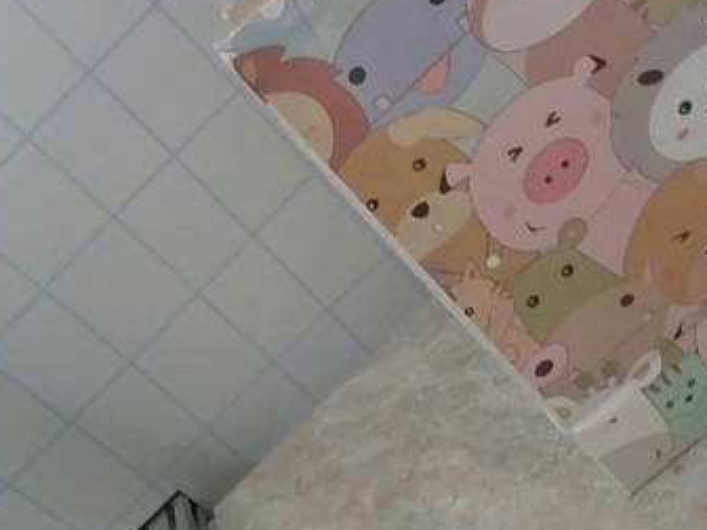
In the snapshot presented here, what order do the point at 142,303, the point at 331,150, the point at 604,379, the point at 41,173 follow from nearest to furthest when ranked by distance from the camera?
1. the point at 331,150
2. the point at 604,379
3. the point at 41,173
4. the point at 142,303

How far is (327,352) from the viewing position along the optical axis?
2.333ft

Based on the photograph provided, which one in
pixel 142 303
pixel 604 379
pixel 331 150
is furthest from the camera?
pixel 142 303

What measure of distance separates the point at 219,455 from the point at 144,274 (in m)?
0.172

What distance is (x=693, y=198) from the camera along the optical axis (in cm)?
31.8

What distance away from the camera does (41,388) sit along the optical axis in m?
0.651

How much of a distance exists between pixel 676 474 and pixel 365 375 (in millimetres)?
304

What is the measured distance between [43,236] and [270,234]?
171 millimetres

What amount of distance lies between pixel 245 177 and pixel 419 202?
1.239 ft

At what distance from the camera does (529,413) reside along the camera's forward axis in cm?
46.9

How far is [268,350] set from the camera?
0.696 metres

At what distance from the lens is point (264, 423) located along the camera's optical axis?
711 mm

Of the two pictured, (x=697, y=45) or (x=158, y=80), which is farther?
(x=158, y=80)

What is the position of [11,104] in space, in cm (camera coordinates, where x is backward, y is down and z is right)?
(-60.1, -11.3, -24.1)

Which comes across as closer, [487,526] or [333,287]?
[487,526]

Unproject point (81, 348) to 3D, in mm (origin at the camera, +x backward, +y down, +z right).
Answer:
(-653, 66, -214)

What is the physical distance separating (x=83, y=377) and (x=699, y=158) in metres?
0.507

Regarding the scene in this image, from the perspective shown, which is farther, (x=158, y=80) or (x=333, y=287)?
(x=333, y=287)

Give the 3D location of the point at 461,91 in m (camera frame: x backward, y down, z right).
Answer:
(-0.288, -0.059, 0.037)

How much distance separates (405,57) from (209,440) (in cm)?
49.5

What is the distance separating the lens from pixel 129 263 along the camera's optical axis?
649 mm

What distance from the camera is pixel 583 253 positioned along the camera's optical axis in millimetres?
319

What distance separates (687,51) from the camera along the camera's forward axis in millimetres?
297
